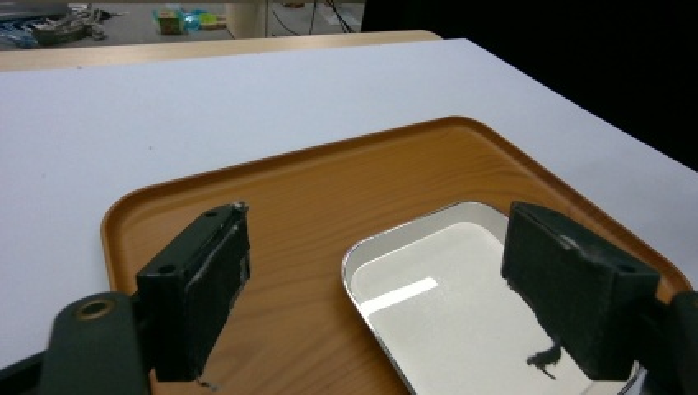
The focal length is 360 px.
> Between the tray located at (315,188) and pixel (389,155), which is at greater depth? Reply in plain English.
It would be pixel (389,155).
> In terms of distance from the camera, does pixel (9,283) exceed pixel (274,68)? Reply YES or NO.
NO
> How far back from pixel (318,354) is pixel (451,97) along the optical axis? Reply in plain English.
That's about 27.5 centimetres.
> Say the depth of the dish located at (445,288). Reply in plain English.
Around 25.3 centimetres.
